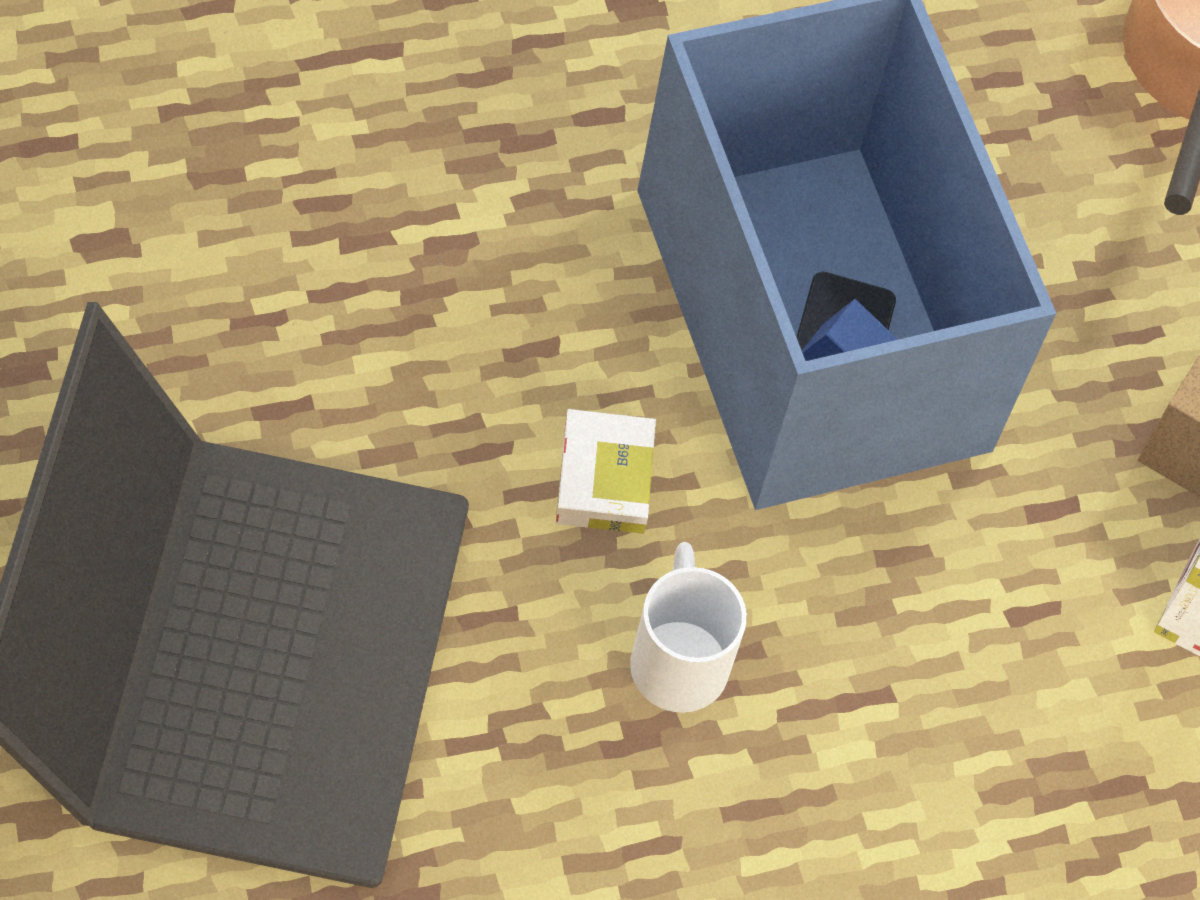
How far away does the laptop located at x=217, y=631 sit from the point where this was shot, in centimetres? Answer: 223
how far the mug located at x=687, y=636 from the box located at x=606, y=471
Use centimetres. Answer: 14
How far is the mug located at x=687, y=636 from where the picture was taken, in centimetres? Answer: 227
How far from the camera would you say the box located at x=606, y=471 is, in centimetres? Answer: 230
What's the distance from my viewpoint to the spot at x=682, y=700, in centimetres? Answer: 223
